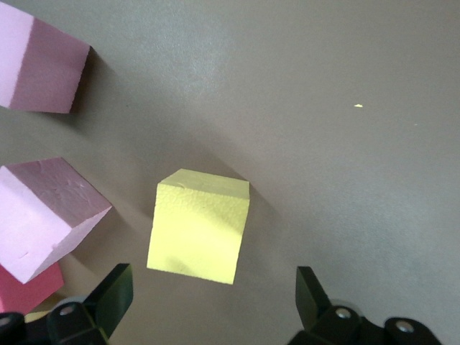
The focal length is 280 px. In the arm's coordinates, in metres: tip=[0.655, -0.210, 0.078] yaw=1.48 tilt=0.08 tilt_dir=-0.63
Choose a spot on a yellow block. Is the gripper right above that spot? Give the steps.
Yellow block: pixel (199, 226)
Where the gripper would land: (217, 264)
Error right in the picture ≈ -0.012 m
Error up in the picture ≈ 0.027 m
Picture right, in the arm's axes = (cos(yaw), sin(yaw)) = (cos(1.48), sin(1.48)) = (0.091, 0.996)
Picture up, in the arm's axes = (-sin(yaw), cos(yaw)) = (-0.996, 0.091)
Move = error right × picture right + error up × picture up = -0.012 × (0.091, 0.996) + 0.027 × (-0.996, 0.091) = (-0.028, -0.009) m
Goal = tip + move = (0.655, -0.210) + (-0.028, -0.009) = (0.627, -0.219) m
Distance to move = √((-0.028)² + (-0.009)²) = 0.029 m
Lined up (within 0.02 m)? 0.029 ≥ 0.02, so no
